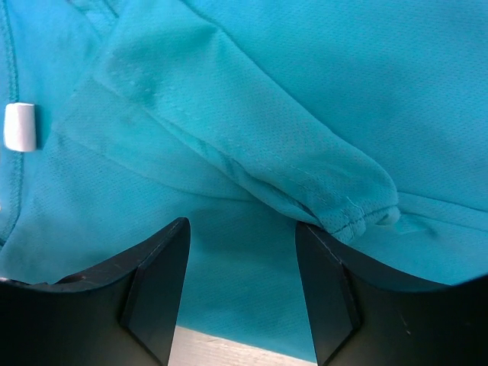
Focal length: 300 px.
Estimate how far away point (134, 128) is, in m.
0.15
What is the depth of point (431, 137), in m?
0.13
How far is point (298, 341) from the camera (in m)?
0.17
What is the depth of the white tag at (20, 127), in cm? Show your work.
Actual span ≈ 2.6 cm
Edges: (20, 103), (20, 151)
Apparent span = 151 - 103 = 48 px
Depth = focal length · actual span / apparent span = 300 · 2.6 / 48 = 16.2 cm
